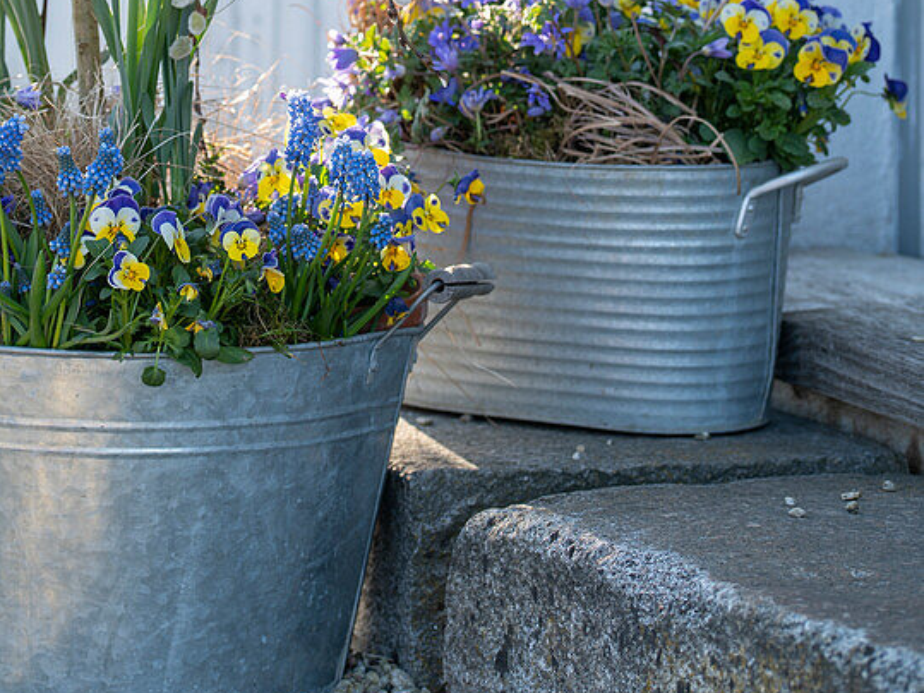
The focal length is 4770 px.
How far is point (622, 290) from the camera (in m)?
3.667
